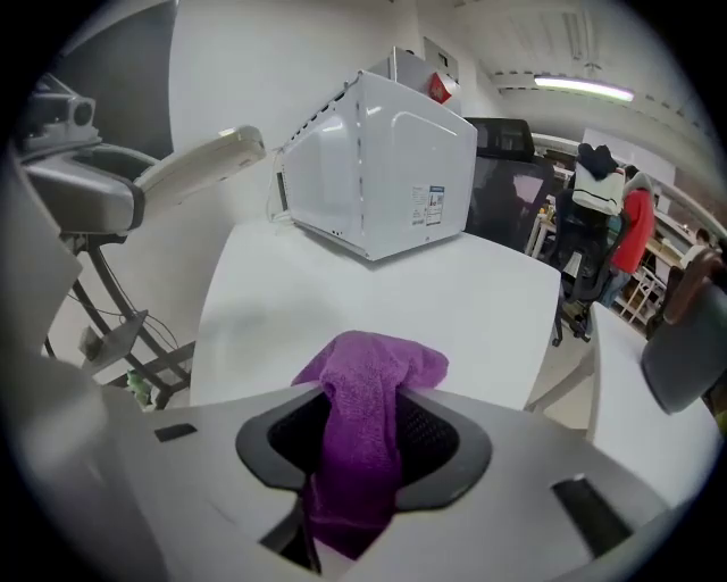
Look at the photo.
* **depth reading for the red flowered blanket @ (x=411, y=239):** No red flowered blanket visible
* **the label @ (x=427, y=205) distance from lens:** 264 millimetres
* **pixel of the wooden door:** Not in the image
